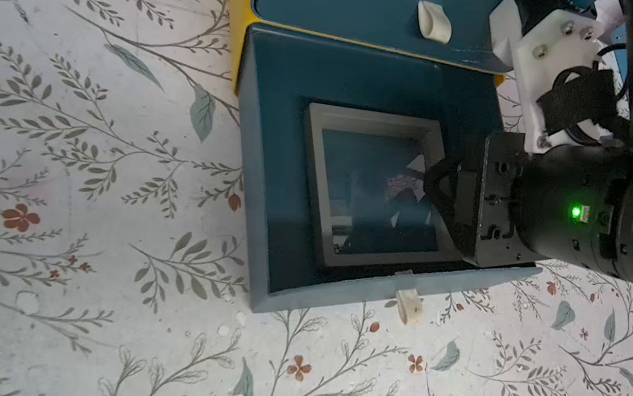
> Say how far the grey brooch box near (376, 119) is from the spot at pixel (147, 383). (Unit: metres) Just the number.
0.210
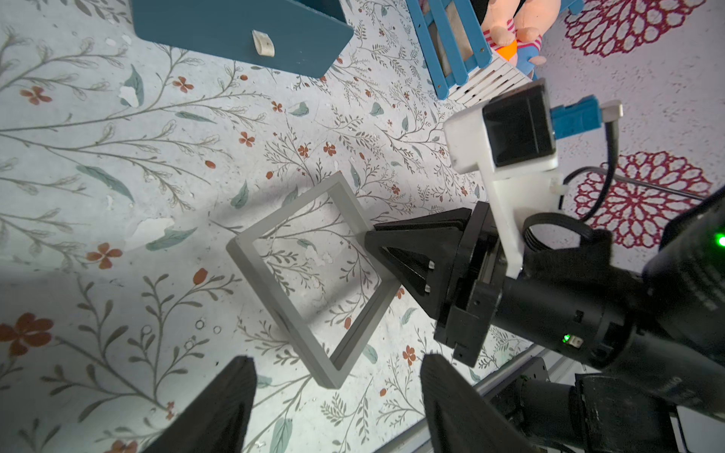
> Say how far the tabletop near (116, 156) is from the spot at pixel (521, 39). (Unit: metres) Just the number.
0.696
